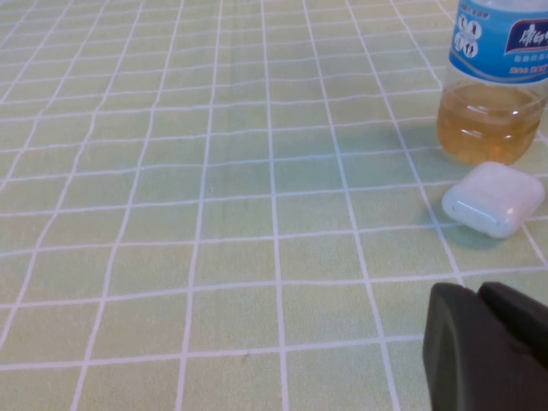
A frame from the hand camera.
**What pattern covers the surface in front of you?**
a grid of pale lines

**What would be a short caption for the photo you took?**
Bottle and small white object on a tabletop

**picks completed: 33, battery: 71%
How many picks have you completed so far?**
33 picks

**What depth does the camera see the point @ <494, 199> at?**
About 29.1 centimetres.

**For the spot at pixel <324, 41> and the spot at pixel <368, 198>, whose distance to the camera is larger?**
That's the spot at pixel <324, 41>.

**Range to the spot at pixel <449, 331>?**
8.8 centimetres from the camera.

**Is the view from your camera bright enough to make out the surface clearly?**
yes, it's well lit

